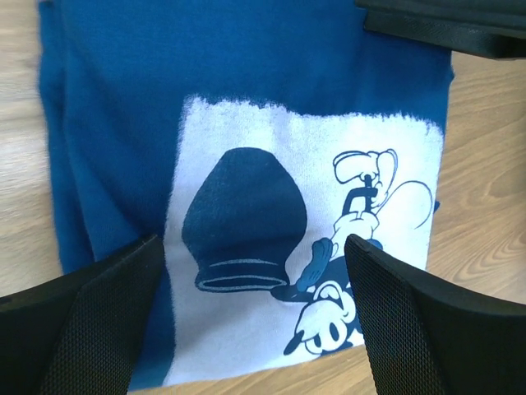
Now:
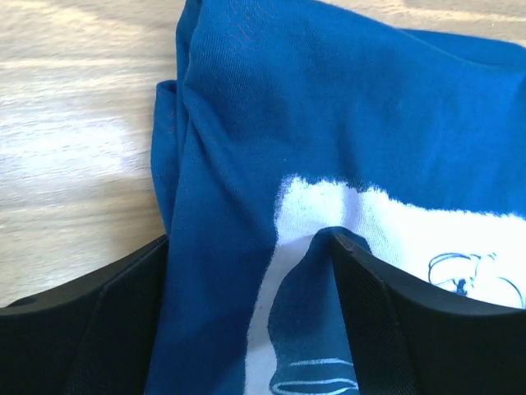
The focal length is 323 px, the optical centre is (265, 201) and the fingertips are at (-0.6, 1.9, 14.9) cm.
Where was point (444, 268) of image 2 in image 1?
[347, 165]
